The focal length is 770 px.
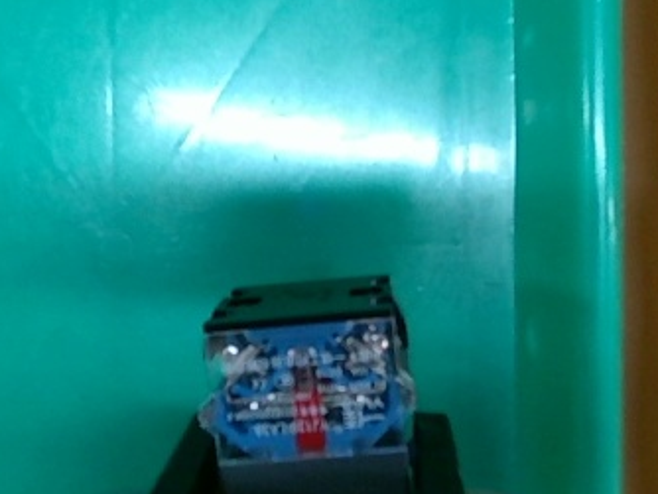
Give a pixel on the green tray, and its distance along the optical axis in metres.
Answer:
(36, 4), 0.198 metres

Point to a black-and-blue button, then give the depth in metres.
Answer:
(304, 408), 0.139 metres

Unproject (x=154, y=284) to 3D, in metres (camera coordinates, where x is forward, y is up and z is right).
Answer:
(0.204, -0.009, -0.045)

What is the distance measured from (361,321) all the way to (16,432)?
0.370 ft

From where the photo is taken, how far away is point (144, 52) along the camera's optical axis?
19.9cm

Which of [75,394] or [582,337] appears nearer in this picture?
[582,337]

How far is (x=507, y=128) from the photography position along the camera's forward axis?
0.656 feet

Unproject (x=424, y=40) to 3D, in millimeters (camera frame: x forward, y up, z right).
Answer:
(198, 55, 26)

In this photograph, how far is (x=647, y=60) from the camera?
0.185m

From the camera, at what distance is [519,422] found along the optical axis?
0.205 m

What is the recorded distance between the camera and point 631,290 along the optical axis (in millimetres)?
194

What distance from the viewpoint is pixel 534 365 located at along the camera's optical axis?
0.200m

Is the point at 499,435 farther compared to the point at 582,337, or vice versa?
the point at 499,435

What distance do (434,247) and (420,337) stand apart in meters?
0.024

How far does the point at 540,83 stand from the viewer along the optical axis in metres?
0.191

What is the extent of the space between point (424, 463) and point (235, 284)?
3.26 inches

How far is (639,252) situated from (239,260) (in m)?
0.104

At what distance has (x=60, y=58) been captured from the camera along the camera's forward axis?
0.654ft
